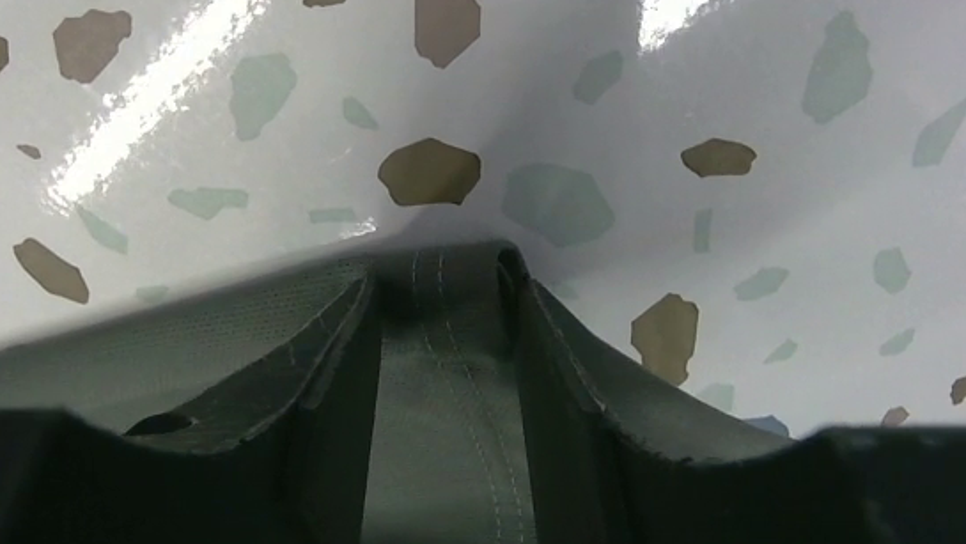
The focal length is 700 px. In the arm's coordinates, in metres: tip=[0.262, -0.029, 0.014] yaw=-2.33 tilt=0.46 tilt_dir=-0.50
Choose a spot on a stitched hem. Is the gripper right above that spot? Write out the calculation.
Stitched hem: pixel (491, 450)
Spot straight below the gripper: (448, 286)
Gap right in the image: about 0.011 m
Gap up in the image: about -0.048 m
Image right, in the arm's axes = (cos(yaw), sin(yaw)) = (cos(-2.33), sin(-2.33)) = (-0.688, -0.725)
Image up, in the arm's axes = (-sin(yaw), cos(yaw)) = (0.725, -0.688)
Move = gap right * image right + gap up * image up = 0.011 * (-0.688, -0.725) + (-0.048) * (0.725, -0.688) = (-0.042, 0.025) m
Target = tip + move = (0.262, -0.029) + (-0.042, 0.025) = (0.220, -0.004) m
Length of the move = sqrt((-0.042)^2 + 0.025^2) = 0.049 m
Lined up (within 0.02 m)? 0.049 >= 0.02, so no
